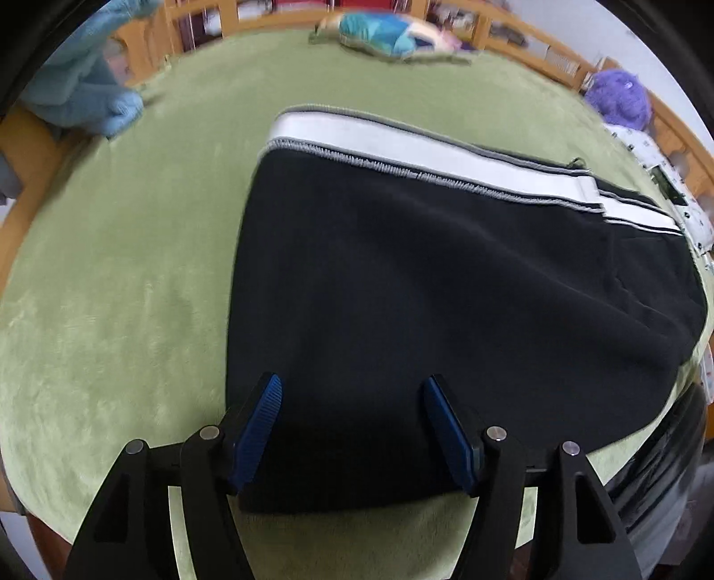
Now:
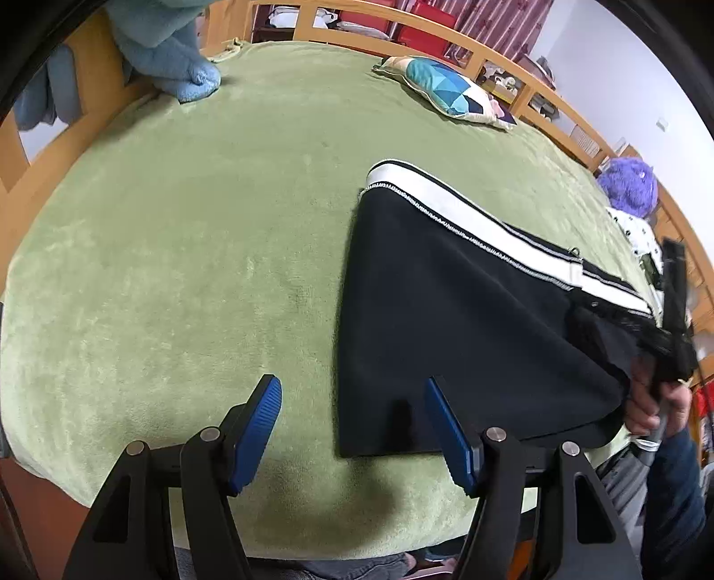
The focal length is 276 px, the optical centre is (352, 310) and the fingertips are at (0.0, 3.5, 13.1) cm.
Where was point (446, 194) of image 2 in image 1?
[374, 127]
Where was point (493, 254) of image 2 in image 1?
[459, 188]
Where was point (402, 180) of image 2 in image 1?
[304, 129]
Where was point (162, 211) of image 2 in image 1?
[82, 256]
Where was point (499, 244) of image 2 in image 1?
[467, 172]
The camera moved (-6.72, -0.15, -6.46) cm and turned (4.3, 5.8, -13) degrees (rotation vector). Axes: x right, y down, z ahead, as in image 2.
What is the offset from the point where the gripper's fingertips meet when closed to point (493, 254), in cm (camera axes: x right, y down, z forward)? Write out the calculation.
In image 1: (459, 188)
Lens distortion: too large to triangulate
Depth by eye: about 25.5 cm
Right of the camera: about 14.6 cm
Down from the camera: about -5.8 cm
From the fingertips = (right, down, depth) - fingertips = (14.6, -5.8, 25.5) - (0.0, 3.5, 13.1) = (14.6, -9.3, 12.4) cm
Would the fingertips close on that exact spot? no
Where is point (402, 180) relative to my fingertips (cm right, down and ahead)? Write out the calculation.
In image 1: (304, 129)
Lens distortion: noticeable, but triangulation still works here
Corrected for the turn = (304, 129) rotated by (-4.3, -5.8, 13) degrees = (317, 146)
Shift in x = 317 - 402 = -85 px
Pixels from centre = 317 - 352 = -35 px
Depth = (focal length * move right - pixels from centre * move ahead) / shift = (276 * (-6.72) - (-35) * (-6.46)) / (-85) = (-1854.72 - 226.1) / (-85) = -2080.82 / (-85) = 24.5 cm
Right of the camera: about 4.9 cm
Down from the camera: about -12.6 cm
From the fingertips = (right, down, depth) - fingertips = (4.9, -12.6, 24.5) - (0.0, 3.5, 13.1) = (4.9, -16.1, 11.4) cm
Would the fingertips close on that exact spot? no
